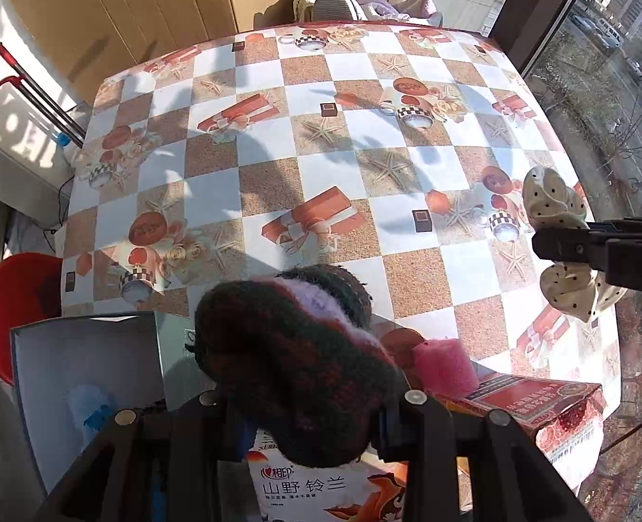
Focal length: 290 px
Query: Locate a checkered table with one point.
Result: (x=299, y=136)
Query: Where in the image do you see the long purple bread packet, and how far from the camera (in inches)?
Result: not in the image
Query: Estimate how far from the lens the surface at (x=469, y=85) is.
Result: 14.1 inches
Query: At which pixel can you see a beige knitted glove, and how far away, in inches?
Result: not in the image
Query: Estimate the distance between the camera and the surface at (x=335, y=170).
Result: 12.1 inches
